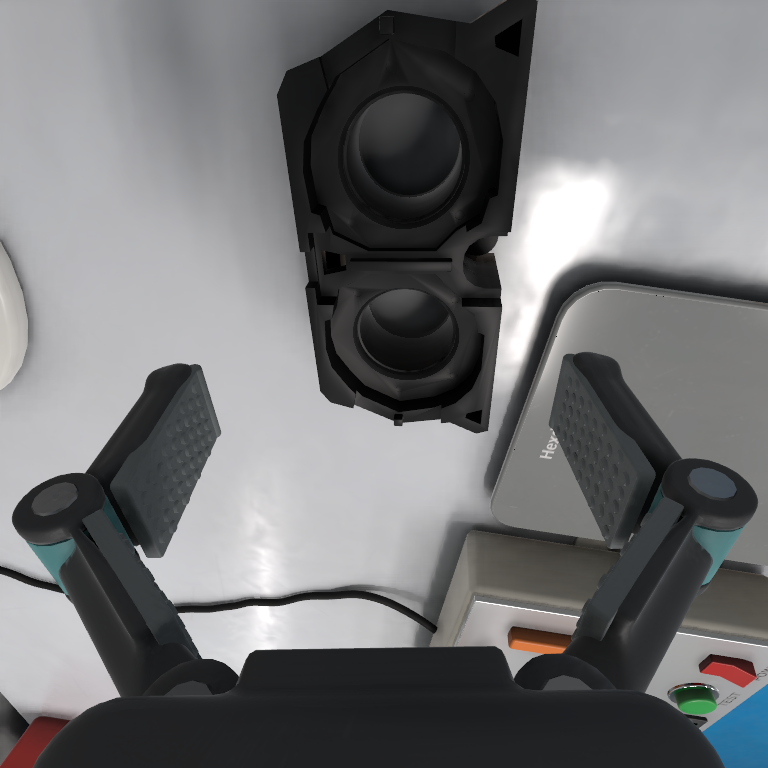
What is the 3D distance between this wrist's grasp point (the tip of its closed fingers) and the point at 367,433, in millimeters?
165

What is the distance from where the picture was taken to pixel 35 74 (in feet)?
0.66

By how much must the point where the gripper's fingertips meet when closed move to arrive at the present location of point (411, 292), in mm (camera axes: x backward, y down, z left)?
(-104, -48, -14)

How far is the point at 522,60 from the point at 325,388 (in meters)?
0.14

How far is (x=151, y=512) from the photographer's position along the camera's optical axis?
10.2 cm

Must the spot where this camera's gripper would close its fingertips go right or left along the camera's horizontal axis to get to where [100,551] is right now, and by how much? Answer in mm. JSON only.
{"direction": "left", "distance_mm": 48}

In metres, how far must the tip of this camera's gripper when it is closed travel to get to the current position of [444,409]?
0.08

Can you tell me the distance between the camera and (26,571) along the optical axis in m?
0.45

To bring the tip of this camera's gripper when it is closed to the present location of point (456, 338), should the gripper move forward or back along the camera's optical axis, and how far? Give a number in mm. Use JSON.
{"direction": "forward", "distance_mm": 66}

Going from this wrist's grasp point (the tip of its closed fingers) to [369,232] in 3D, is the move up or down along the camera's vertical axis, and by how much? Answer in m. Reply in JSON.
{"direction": "up", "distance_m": 0.059}

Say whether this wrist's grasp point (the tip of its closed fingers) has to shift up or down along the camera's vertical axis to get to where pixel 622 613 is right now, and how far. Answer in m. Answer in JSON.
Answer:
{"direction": "down", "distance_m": 0.031}

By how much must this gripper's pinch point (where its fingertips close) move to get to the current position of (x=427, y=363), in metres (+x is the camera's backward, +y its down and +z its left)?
(-0.082, -0.012, -0.020)

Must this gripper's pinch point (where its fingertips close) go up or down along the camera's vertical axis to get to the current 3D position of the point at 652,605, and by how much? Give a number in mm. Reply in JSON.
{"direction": "down", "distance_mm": 33}

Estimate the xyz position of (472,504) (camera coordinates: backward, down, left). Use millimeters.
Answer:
(-327, 82, -60)

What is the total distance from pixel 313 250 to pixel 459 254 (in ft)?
0.18

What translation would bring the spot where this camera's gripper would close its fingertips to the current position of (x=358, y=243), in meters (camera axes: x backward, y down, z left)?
(-0.044, -0.055, 0.009)

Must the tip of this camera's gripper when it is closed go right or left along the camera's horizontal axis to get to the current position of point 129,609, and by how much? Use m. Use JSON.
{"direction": "left", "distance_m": 0.038}

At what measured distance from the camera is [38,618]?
500 millimetres

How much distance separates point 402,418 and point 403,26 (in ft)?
0.46

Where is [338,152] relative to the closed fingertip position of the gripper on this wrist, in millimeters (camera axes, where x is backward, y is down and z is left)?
(-27, -81, 15)
